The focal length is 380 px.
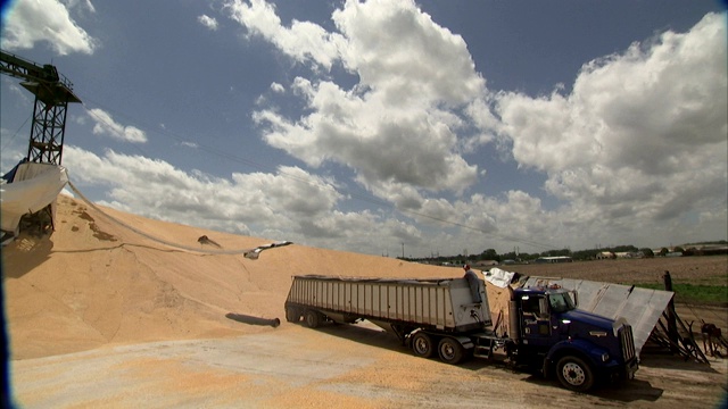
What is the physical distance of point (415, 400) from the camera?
34.1 feet

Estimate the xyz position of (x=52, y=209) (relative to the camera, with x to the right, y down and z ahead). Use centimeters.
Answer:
(-1866, 31, 2288)

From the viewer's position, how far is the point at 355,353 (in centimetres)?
1606

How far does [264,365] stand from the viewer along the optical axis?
45.5 ft

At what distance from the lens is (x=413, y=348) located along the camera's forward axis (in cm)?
1605

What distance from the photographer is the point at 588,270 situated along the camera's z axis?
77.1 metres

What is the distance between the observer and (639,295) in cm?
1677

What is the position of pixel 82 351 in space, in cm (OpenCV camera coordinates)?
(-1157, 606, 1568)

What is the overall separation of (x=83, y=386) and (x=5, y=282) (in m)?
11.9

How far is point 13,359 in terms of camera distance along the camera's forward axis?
14.3m

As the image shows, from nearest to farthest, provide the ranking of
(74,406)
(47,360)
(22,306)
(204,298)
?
(74,406) < (47,360) < (22,306) < (204,298)

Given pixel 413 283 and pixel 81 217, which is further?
pixel 81 217

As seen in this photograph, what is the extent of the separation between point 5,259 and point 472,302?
2374 cm

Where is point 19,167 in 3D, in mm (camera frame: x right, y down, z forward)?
(-20652, -2219, 22891)

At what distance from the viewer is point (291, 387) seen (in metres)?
11.2

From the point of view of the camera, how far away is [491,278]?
35656 mm

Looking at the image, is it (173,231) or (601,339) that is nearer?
(601,339)

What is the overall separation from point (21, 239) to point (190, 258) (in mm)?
11013

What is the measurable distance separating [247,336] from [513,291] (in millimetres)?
13195

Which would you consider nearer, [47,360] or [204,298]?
[47,360]

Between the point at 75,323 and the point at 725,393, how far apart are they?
25235 mm

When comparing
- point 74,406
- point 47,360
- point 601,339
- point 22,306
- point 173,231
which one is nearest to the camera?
point 74,406

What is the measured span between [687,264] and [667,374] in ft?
282
